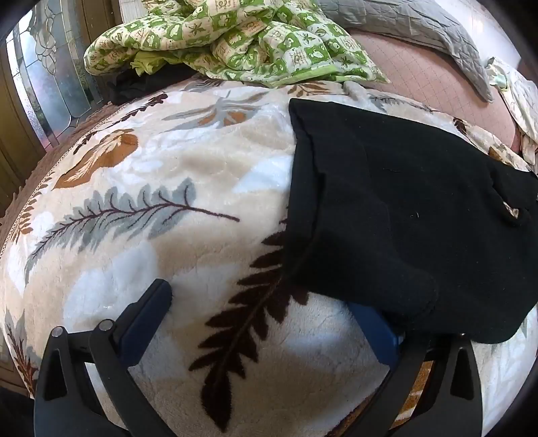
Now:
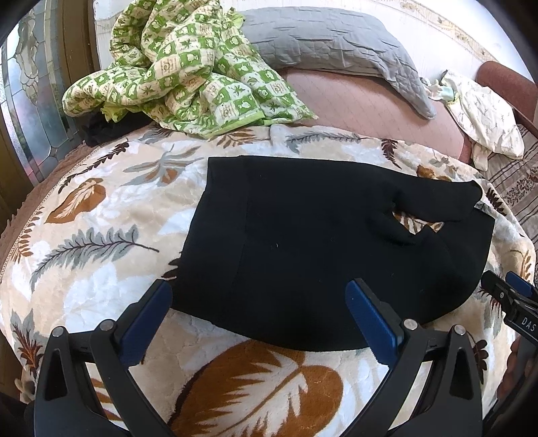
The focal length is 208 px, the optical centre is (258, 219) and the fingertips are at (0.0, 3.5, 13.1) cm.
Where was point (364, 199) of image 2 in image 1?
[476, 169]
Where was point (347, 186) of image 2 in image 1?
[456, 152]
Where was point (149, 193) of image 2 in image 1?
[211, 134]
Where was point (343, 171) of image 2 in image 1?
[443, 136]
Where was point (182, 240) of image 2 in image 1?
[282, 201]
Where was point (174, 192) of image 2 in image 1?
[256, 130]
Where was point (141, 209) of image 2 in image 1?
[201, 153]
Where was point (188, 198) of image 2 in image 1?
[280, 141]
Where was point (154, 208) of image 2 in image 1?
[225, 152]
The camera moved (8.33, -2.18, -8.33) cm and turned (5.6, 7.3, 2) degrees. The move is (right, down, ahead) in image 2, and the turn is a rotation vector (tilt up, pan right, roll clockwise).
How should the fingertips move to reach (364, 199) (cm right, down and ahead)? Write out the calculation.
Same point in image 1: (476, 169)
Lens distortion: too large to triangulate
Depth by eye: about 24.2 cm
Right of the camera: about 13.5 cm
Down from the camera: about -2.6 cm
Offset = (right, down, depth) - fingertips = (13.5, -2.6, 24.2) - (0.0, 3.5, 13.1) = (13.5, -6.1, 11.1) cm
Would closing now pinch that exact spot? no
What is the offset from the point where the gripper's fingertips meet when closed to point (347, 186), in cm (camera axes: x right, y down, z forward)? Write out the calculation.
Same point in image 1: (456, 152)
Lens distortion: too large to triangulate
Depth by eye: about 26.4 cm
Right of the camera: about 12.1 cm
Down from the camera: about -4.6 cm
Offset = (right, down, depth) - fingertips = (12.1, -4.6, 26.4) - (0.0, 3.5, 13.1) = (12.1, -8.1, 13.3) cm
Would closing now pinch that exact spot? no
